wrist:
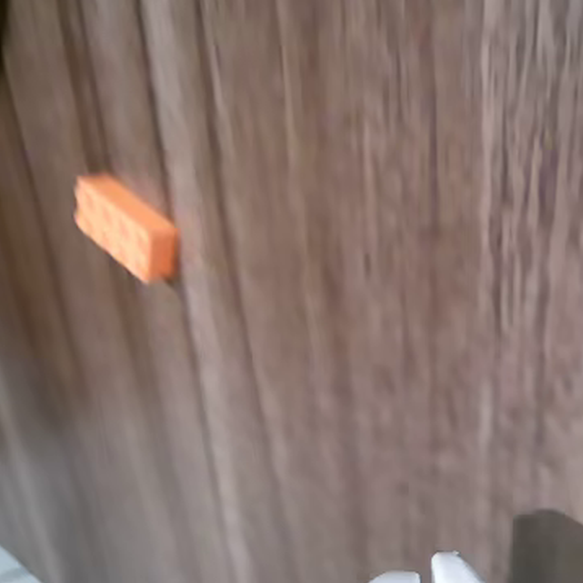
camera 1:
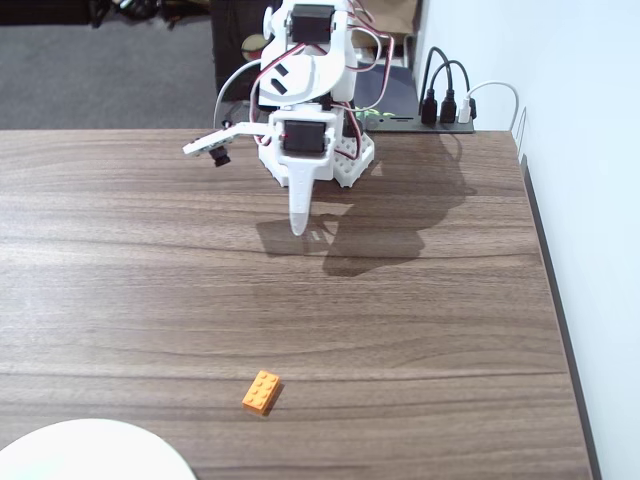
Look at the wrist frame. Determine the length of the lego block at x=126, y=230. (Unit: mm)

41 millimeters

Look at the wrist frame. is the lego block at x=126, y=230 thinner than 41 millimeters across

Yes

